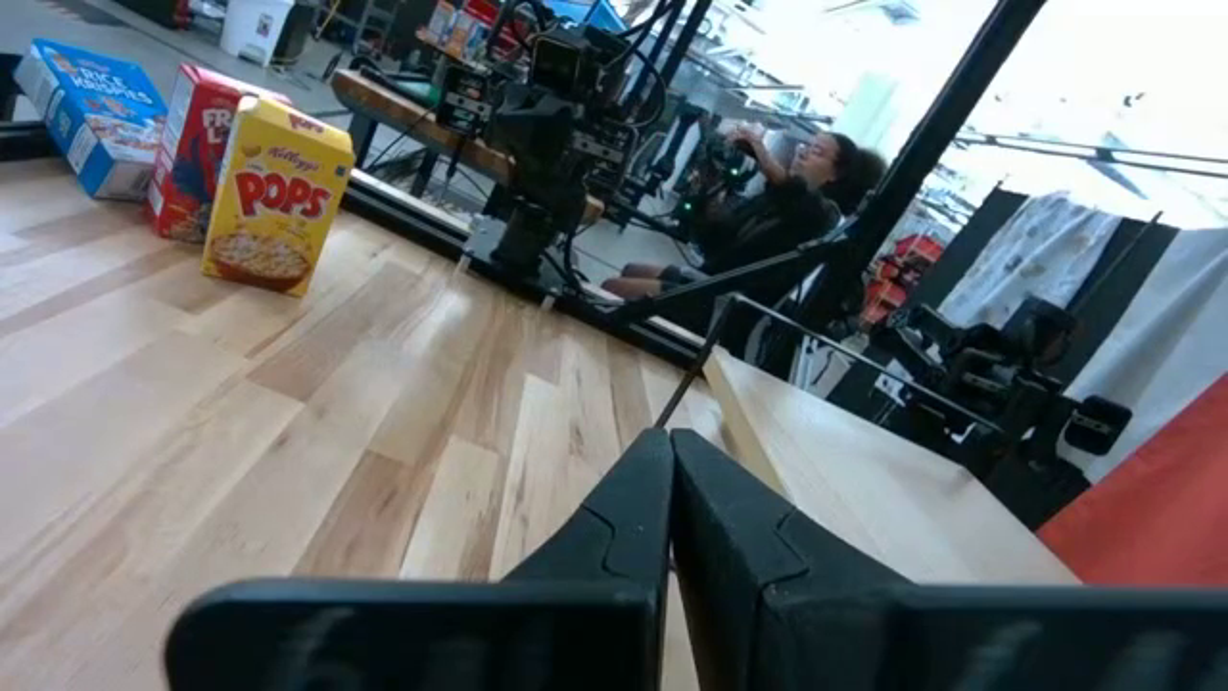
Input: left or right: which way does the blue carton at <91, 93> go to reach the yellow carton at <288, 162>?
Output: right
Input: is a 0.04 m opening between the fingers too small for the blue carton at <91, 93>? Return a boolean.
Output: true
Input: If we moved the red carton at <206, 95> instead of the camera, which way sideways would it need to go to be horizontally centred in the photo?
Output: right
